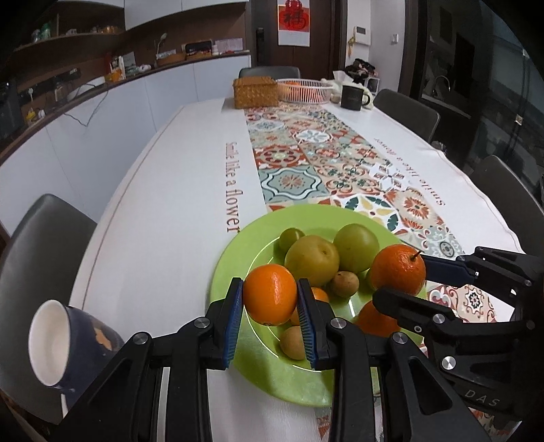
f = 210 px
- Pick the farther one: the black mug at <353, 97> or the spot at pixel <335, 256>.
[1] the spot at pixel <335, 256>
[2] the black mug at <353, 97>
- 2
- Distance of the smooth orange at <270, 294> relative to the black mug at <353, 97>?
[1] 23.4 cm
[2] 43.7 cm
[3] 81.5 cm
- 3
- How much more distant from the viewpoint is the wicker box at <255, 90> than the spot at pixel <276, 307>?
[1] 31.9 cm
[2] 79.2 cm
[3] 50.3 cm
- 3
- How far does the camera sit from the spot at pixel <288, 386>?
[1] 1.4 cm
[2] 6.0 cm
[3] 12.6 cm
[4] 2.9 cm
- 3
- From the camera, how far is the spot at pixel <268, 344>?
[1] 24.3 cm
[2] 10.1 cm
[3] 15.6 cm
[4] 37.9 cm
- 3
- Say the depth of the smooth orange at <270, 294>.
[1] 6.8 cm
[2] 9.8 cm
[3] 4.8 cm
- 2
- What's the range from the camera to the spot at pixel <286, 51>?
[1] 78.0 cm
[2] 301.1 cm
[3] 591.3 cm
[4] 153.3 cm
- 4
- From the viewpoint of this shot, is the green plate at <235, 258> under 48 cm away?
[1] Yes
[2] No
- 1
